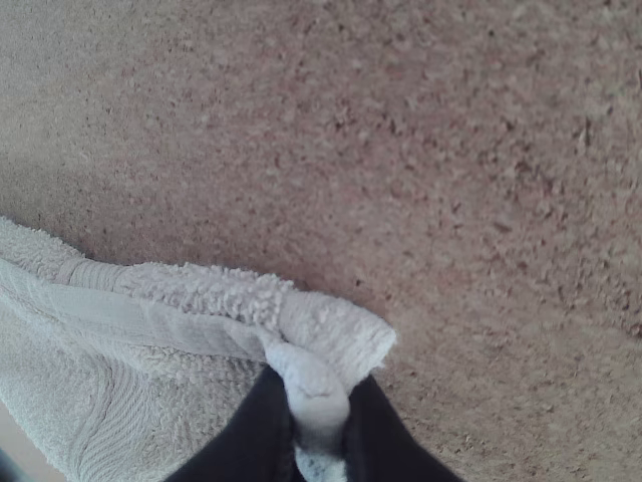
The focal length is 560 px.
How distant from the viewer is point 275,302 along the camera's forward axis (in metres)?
0.100

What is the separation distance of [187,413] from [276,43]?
0.278 ft

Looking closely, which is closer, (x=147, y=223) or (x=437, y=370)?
(x=437, y=370)

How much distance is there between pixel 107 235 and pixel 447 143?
0.091m

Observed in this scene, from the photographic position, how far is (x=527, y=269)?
0.252ft

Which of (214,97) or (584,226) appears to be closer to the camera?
(584,226)

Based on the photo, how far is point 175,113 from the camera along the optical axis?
0.334 ft

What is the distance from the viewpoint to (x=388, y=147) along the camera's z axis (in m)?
0.081

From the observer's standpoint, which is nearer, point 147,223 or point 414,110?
point 414,110

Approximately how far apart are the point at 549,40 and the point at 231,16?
53 millimetres

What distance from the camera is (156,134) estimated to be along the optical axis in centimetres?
10.6

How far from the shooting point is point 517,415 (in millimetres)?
87

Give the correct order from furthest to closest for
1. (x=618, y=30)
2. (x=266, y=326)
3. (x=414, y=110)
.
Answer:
(x=266, y=326)
(x=414, y=110)
(x=618, y=30)

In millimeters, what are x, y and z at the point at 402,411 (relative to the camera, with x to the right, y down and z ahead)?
(14, 30, 100)

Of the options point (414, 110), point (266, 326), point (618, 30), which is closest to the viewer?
point (618, 30)

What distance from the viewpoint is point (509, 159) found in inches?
2.84

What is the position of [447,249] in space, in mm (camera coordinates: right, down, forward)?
(18, -1, 83)

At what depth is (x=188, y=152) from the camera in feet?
0.340

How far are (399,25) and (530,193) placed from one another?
30 mm

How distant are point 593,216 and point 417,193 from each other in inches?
1.07

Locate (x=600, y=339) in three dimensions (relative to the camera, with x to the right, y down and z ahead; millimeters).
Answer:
(41, 13, 74)

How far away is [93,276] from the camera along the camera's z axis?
12.6cm

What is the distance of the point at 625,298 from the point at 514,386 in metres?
0.025
